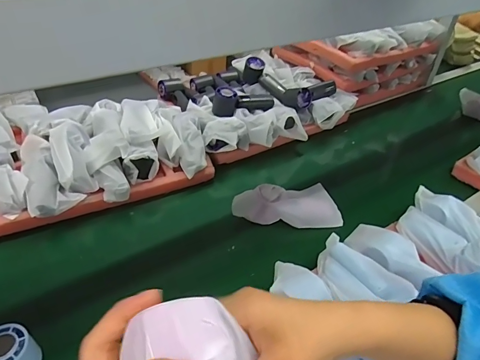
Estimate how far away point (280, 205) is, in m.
0.634
